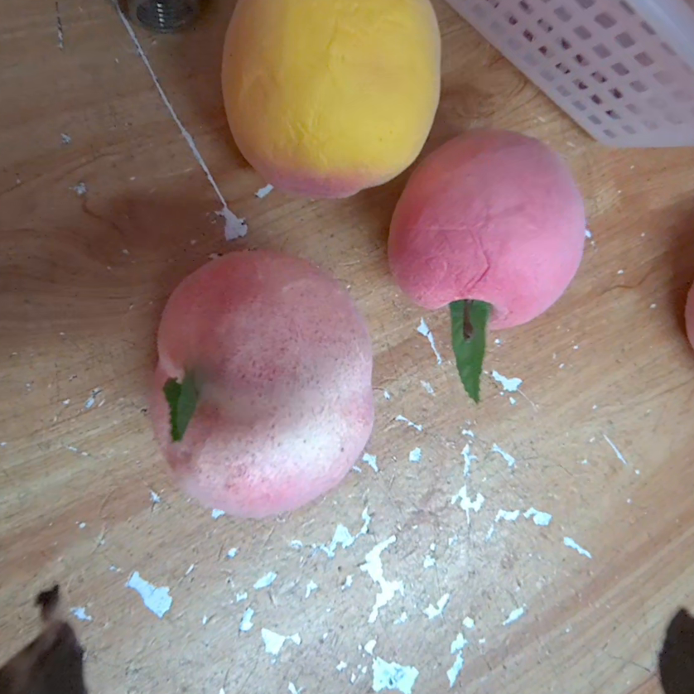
Q1. Locate the pink-red round toy peach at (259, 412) in 3D relative to the camera. Output x, y, z in mm, where the axes are x right, y down, z forward.
A1. [-27, 20, 159]

